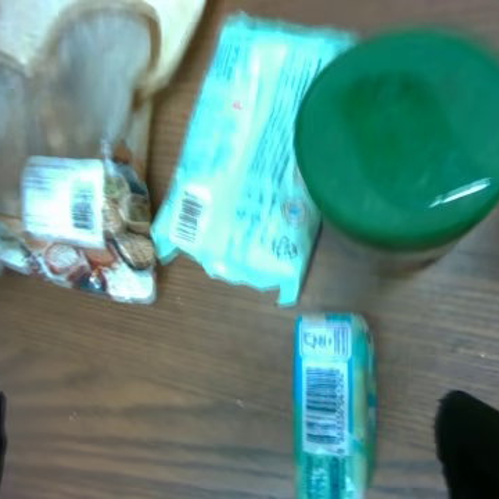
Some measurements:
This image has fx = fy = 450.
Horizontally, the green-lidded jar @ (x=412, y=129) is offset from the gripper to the right.
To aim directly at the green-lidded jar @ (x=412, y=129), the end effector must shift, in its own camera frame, up.
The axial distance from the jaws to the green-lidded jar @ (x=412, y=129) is 61 mm.
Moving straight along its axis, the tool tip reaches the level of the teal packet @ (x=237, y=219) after 121 mm.
